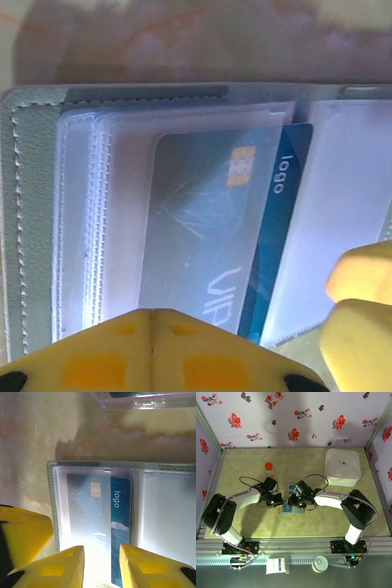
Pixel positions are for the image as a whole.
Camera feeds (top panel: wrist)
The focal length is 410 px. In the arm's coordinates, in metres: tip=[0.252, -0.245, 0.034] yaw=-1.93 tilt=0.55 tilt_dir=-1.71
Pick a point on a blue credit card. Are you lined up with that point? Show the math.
Blue credit card: pixel (231, 218)
Going straight down, the gripper lands at: (119, 266)
Error right in the picture ≈ 0.038 m
Error up in the picture ≈ 0.005 m
Picture right, in the arm's axes = (cos(yaw), sin(yaw)) = (cos(-1.93), sin(-1.93)) = (-0.352, -0.936)
Picture up, in the arm's axes = (-sin(yaw), cos(yaw)) = (0.936, -0.352)
Move = error right · picture right + error up · picture up = 0.038 · (-0.352, -0.936) + 0.005 · (0.936, -0.352) = (-0.009, -0.037) m
Target = tip + move = (0.252, -0.245) + (-0.009, -0.037) = (0.243, -0.282) m
Length of the move = √((-0.009)² + (-0.037)²) = 0.038 m
Lined up (within 0.02 m)? 0.038 ≥ 0.02, so no
